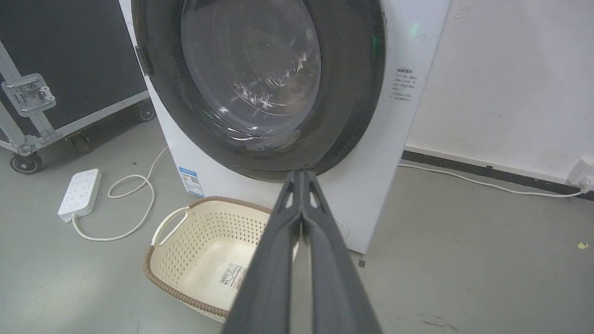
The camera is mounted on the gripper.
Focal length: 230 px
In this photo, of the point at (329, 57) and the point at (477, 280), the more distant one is the point at (477, 280).
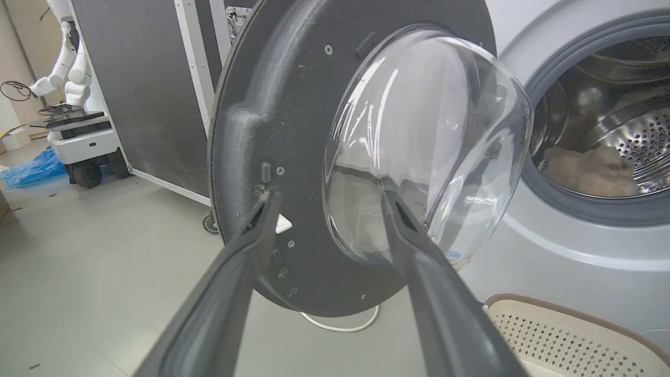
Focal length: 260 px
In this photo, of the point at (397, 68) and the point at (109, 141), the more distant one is the point at (109, 141).
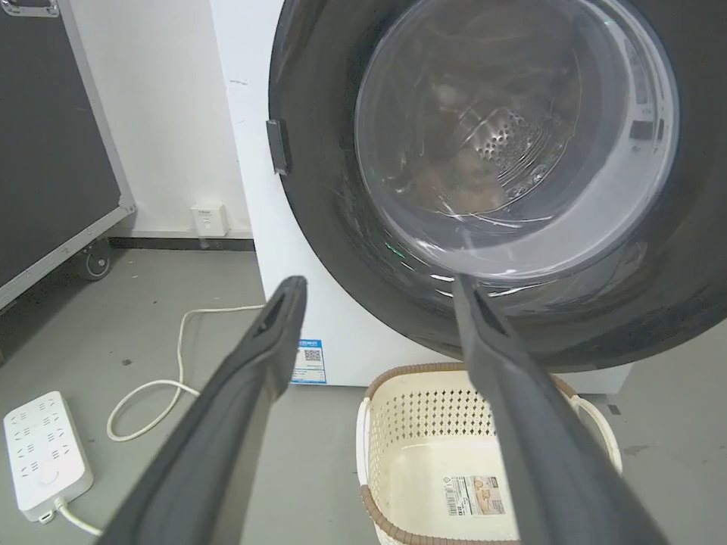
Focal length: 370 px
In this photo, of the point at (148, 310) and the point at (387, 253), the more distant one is the point at (148, 310).
